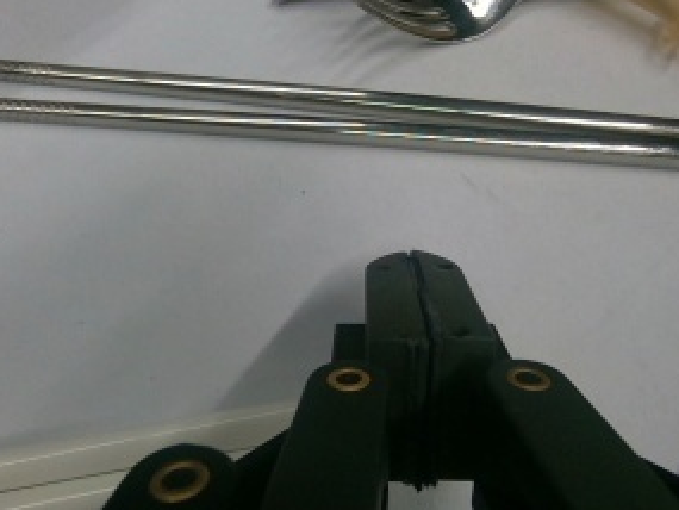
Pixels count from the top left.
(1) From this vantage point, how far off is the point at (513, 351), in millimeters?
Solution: 114
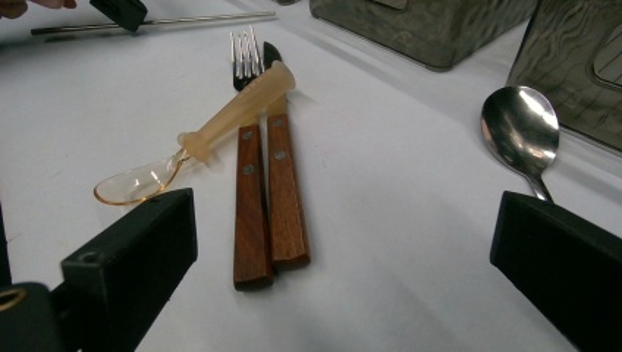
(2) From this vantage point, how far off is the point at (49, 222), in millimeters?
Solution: 172
